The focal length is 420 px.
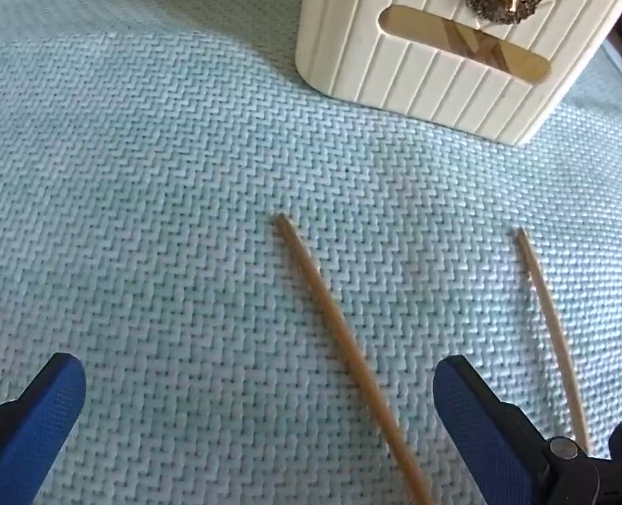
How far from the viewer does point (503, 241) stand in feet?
0.651

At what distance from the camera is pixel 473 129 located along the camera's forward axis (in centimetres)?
22.8

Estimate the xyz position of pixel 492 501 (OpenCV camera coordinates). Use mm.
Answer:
(43, 56, 77)

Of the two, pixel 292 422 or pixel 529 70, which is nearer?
pixel 292 422

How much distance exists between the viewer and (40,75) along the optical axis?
19.0cm

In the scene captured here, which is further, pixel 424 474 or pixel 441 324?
pixel 441 324

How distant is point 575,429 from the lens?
158 millimetres

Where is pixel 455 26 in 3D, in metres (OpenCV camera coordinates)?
(0.072, -0.105, 0.172)

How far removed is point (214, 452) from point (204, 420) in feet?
0.039

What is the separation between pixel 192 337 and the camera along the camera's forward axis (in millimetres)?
148

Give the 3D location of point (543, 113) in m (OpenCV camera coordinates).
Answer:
(0.139, -0.079, 0.210)

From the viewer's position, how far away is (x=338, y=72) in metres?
0.204

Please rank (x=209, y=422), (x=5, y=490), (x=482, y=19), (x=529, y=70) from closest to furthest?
(x=5, y=490) → (x=209, y=422) → (x=482, y=19) → (x=529, y=70)

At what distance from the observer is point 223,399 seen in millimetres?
140

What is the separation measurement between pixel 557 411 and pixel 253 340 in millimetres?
145

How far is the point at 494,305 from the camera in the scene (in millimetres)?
180

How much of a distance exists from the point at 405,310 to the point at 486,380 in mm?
48

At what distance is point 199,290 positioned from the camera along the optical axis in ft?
0.516

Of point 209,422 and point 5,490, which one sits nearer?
point 5,490

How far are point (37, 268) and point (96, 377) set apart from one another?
53 millimetres

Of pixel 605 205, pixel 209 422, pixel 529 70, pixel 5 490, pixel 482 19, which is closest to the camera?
pixel 5 490

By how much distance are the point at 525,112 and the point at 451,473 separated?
7.49 inches

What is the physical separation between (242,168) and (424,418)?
0.133m
